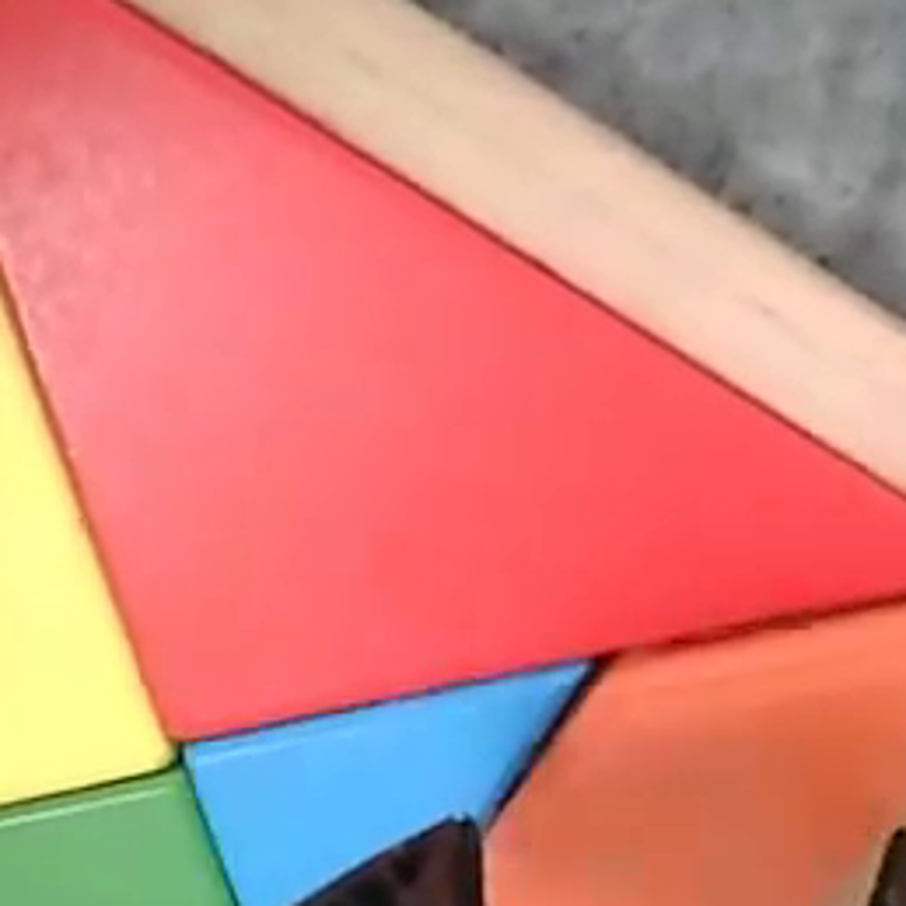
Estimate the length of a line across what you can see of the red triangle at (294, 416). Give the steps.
True size ≈ 4.4 cm
Edges: (140, 660), (432, 199)
Apparent size = sqrt((432 - 140)^2 + (660 - 199)^2) = 546 px
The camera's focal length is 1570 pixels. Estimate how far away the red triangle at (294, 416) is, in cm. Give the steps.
Depth = focal length * true size / apparent size = 1570 * 4.4 / 546 = 12.7 cm
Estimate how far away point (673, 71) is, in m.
0.12
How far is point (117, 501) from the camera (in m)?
0.12
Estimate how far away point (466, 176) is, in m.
0.12
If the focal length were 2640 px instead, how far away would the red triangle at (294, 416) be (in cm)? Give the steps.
Depth = focal length * true size / apparent size = 2640 * 4.4 / 546 = 21.3 cm
